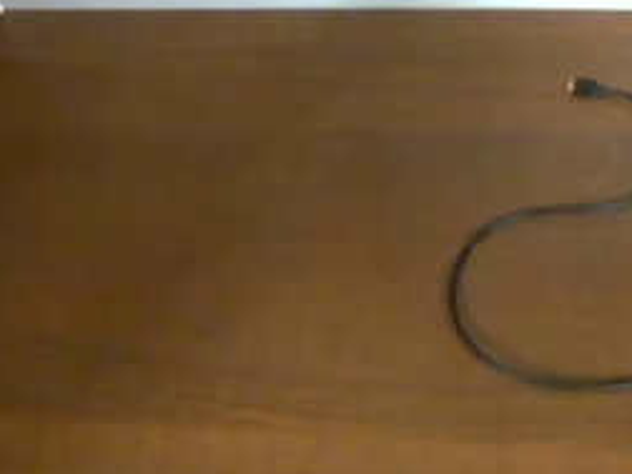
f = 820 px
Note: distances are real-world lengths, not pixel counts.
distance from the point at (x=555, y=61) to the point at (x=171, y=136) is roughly 358 mm
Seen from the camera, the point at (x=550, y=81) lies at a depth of 721 mm.
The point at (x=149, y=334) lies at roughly 675 mm from the camera.
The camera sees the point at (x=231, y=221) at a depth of 715 mm.
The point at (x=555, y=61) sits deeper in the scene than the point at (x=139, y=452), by 108 mm.
